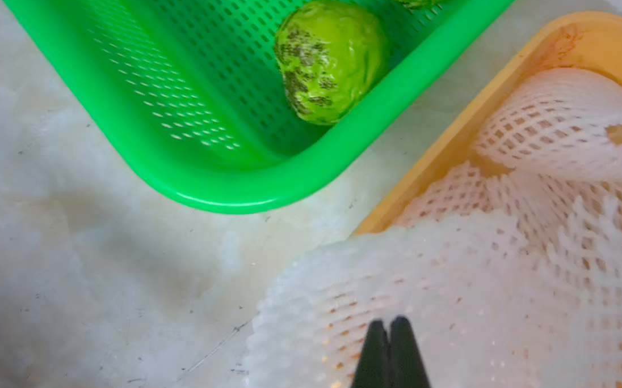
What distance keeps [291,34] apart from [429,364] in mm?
159

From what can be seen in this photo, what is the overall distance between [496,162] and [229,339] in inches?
7.56

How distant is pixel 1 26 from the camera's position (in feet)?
1.03

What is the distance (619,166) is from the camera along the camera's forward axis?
163mm

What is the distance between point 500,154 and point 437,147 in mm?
55

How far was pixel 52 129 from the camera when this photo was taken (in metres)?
0.29

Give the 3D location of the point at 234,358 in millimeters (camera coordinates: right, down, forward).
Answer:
(-42, 89, 257)

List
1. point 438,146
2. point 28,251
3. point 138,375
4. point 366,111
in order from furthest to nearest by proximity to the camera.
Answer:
point 28,251 → point 138,375 → point 438,146 → point 366,111

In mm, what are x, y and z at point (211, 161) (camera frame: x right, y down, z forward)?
(-46, -16, 194)

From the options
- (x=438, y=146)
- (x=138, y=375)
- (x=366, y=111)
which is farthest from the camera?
(x=138, y=375)

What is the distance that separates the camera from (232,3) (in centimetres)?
28.4

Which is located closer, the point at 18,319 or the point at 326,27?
the point at 326,27

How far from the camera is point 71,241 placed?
0.924 feet

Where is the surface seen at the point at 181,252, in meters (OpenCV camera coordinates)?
(-0.079, 0.032, 0.270)

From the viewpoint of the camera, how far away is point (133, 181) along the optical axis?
28.1 cm

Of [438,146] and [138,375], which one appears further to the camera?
[138,375]

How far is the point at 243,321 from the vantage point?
259 millimetres

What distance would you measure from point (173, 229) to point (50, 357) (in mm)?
93

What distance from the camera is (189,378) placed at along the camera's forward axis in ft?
0.85

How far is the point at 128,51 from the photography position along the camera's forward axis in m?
0.22

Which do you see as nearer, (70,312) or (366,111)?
(366,111)

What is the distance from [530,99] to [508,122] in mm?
18
